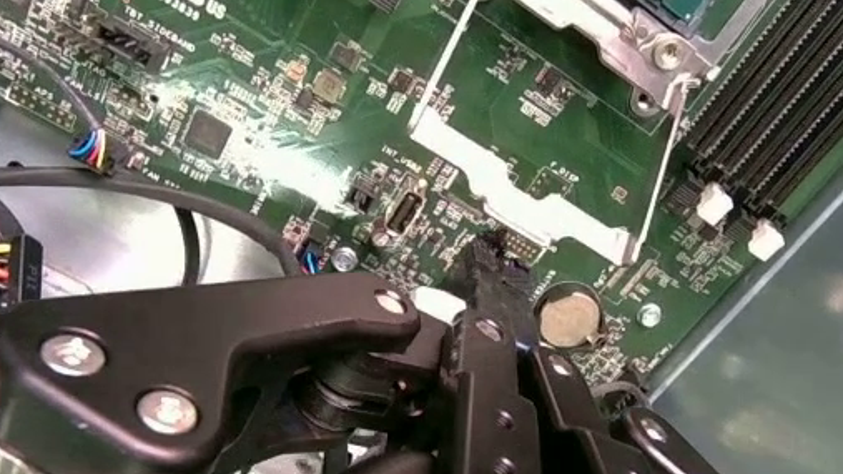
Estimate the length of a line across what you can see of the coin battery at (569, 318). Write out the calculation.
Physical size ≈ 2.2 cm
Endpoints: (569, 283), (569, 348)
Apparent size = 348 - 283 = 65 px
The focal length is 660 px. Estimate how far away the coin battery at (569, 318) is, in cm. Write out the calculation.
Depth = focal length * physical size / apparent size = 660 * 2.2 / 65 = 22.3 cm
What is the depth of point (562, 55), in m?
0.178
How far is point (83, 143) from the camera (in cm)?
17.0
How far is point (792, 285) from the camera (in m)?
0.194
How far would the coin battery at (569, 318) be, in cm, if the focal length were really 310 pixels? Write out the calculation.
Depth = focal length * physical size / apparent size = 310 * 2.2 / 65 = 10.5 cm
